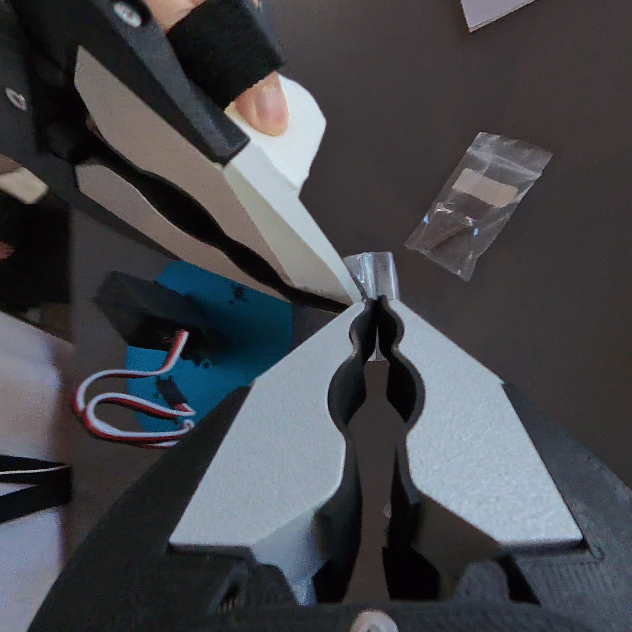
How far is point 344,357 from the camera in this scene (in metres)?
0.10

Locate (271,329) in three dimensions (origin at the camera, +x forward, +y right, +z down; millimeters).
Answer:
(225, -20, 8)

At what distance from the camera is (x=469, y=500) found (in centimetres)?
6.6

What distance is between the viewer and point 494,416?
0.267ft

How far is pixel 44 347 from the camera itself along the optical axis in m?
0.34

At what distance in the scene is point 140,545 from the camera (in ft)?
0.22

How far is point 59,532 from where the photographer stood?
0.894ft

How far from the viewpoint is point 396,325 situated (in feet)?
0.38

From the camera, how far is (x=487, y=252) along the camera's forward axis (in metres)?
0.18

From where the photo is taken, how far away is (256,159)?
0.430 ft

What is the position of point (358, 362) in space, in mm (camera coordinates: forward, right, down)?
(104, 11, 12)

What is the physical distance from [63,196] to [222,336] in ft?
0.31

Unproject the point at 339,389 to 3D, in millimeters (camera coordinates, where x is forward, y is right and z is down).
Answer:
(98, 6, 17)
